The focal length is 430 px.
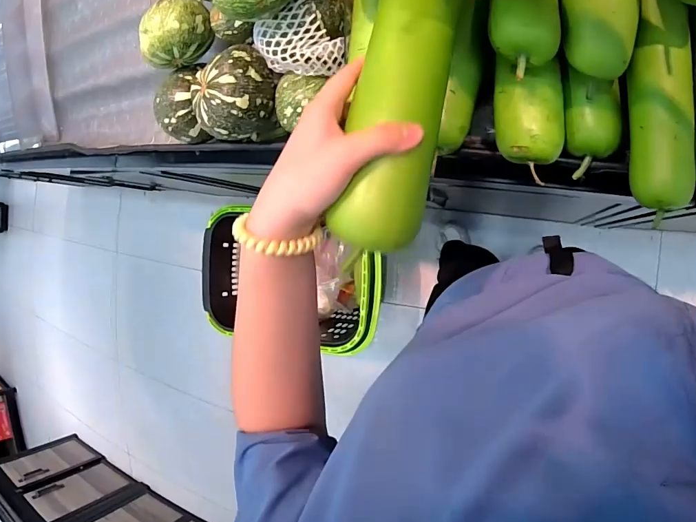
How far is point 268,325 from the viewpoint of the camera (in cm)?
30.0

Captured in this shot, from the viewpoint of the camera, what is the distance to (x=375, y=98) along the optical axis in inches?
10.55

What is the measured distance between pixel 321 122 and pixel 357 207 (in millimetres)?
60

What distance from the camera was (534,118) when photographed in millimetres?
323

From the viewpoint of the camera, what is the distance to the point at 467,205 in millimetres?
1304

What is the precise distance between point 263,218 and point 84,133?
2.396 ft

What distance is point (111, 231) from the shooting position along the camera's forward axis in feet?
6.612

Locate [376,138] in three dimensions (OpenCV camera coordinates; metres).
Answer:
(0.016, -0.073, 0.247)

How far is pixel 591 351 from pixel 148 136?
0.714 metres

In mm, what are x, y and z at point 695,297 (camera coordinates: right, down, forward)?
(1078, 137, 993)

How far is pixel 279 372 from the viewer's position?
315 millimetres

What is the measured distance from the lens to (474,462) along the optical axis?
19.1 centimetres

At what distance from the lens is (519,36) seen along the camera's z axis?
0.902 feet

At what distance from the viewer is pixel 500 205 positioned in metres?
1.264

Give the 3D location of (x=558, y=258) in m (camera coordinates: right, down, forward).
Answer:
(0.216, 0.000, 0.399)

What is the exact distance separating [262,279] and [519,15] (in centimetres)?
27.6
